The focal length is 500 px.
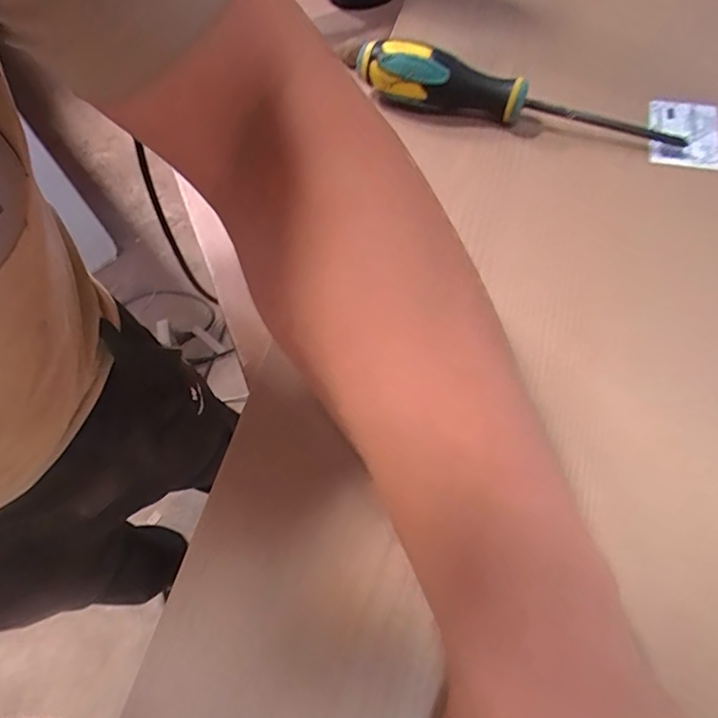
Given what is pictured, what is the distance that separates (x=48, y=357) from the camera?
1.032 ft

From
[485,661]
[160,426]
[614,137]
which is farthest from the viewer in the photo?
[160,426]

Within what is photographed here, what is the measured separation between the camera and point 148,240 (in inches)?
57.61

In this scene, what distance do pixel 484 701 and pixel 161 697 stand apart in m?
0.122

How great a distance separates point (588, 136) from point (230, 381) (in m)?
1.096

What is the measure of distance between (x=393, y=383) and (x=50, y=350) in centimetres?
25.2

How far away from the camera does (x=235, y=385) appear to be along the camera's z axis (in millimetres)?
1277

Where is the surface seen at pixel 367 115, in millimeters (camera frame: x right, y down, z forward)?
(3, -90, 183)

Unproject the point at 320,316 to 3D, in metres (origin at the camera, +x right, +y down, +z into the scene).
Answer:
(-0.014, -0.015, 0.176)

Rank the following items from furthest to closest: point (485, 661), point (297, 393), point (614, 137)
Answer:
point (614, 137), point (297, 393), point (485, 661)

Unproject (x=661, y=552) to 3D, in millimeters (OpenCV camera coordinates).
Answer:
(114, 73, 187)

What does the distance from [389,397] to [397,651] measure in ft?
0.327

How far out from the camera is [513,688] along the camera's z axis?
13.4 cm

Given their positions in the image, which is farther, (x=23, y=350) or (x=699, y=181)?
(x=699, y=181)

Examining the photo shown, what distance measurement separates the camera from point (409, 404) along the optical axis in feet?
0.532

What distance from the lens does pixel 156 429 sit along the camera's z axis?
55.6 cm

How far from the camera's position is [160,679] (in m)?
0.187

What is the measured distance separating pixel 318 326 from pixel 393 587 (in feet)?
0.354

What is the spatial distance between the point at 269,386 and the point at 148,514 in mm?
1021

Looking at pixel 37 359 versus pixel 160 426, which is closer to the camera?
pixel 37 359

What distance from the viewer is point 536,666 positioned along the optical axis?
0.436ft

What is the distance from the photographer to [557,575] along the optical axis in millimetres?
146

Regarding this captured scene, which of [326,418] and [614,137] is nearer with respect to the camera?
[326,418]
